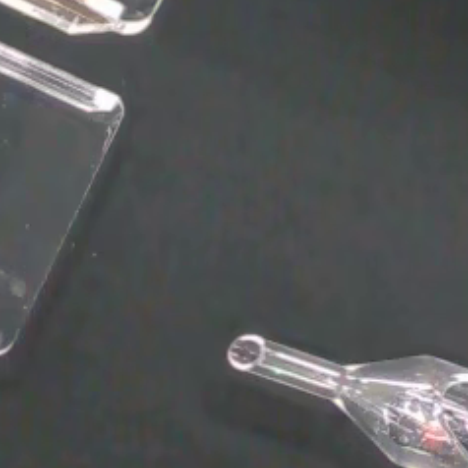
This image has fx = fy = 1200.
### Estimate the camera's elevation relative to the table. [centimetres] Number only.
36.8

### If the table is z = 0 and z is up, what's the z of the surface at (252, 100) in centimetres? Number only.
0.0

